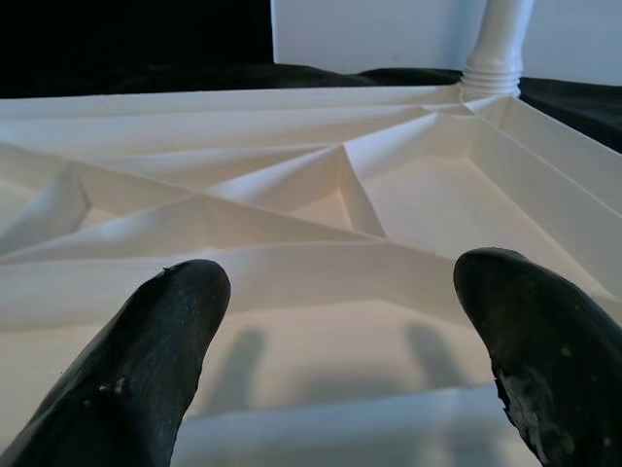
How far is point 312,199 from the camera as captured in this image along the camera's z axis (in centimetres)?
23.9

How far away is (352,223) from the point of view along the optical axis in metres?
0.220

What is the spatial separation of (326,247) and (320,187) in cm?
8.6

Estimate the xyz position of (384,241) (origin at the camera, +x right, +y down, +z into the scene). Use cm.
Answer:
(2.9, 0.5, 15.6)

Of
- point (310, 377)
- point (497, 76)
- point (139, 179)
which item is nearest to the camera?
point (310, 377)

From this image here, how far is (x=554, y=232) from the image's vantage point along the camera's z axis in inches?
8.55

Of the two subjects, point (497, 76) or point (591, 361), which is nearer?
point (591, 361)

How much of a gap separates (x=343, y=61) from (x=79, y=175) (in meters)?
0.359

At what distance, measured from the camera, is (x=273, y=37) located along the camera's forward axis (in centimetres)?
50.4

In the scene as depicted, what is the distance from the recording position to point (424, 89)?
31.9cm

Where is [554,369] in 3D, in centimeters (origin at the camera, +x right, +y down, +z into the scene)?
(4.1, 2.4, 6.6)

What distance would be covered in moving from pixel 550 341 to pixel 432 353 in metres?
0.091

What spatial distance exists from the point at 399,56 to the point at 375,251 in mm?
374

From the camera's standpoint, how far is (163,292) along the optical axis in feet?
0.248

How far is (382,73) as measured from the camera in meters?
0.434

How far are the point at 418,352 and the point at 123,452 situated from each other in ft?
0.393

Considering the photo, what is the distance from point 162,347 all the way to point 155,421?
0.012 metres

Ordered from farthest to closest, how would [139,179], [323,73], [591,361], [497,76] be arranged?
[323,73]
[497,76]
[139,179]
[591,361]

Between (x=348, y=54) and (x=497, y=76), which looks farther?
(x=348, y=54)

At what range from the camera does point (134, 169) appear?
0.784 ft

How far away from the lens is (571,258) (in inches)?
8.00

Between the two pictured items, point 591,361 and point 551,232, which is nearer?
point 591,361

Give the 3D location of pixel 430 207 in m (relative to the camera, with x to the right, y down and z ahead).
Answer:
(0.074, -0.014, 0.242)
